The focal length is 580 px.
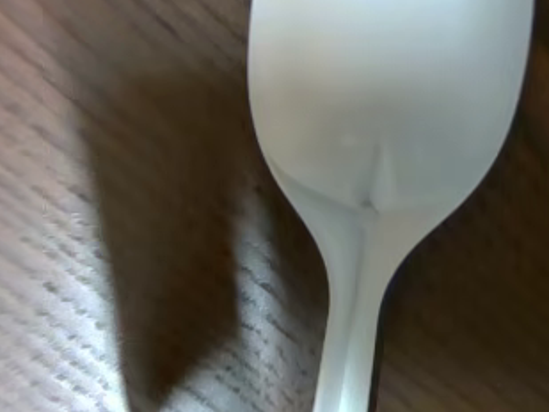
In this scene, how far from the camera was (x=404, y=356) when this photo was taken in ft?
0.31

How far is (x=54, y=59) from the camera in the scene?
0.09 meters

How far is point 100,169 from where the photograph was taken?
93 millimetres

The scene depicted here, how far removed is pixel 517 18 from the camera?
7.5 cm

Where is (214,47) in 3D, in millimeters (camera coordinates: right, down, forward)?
(-8, -22, 84)

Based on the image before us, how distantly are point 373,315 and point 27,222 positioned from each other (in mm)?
56

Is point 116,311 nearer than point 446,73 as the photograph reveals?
No

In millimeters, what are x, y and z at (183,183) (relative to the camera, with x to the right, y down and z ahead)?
(-13, -3, 91)

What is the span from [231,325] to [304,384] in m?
0.02

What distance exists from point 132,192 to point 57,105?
0.02 meters

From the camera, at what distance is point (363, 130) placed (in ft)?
0.28

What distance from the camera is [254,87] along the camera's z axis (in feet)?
0.28

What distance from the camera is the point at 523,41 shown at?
0.08 m

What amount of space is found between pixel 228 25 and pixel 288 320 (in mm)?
46

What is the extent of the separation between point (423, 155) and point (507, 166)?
13 millimetres

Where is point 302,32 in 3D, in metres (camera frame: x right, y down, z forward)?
(0.004, -0.023, 0.081)

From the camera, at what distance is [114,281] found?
0.10m

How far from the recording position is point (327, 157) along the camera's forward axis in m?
0.09

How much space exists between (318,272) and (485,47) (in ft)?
0.14
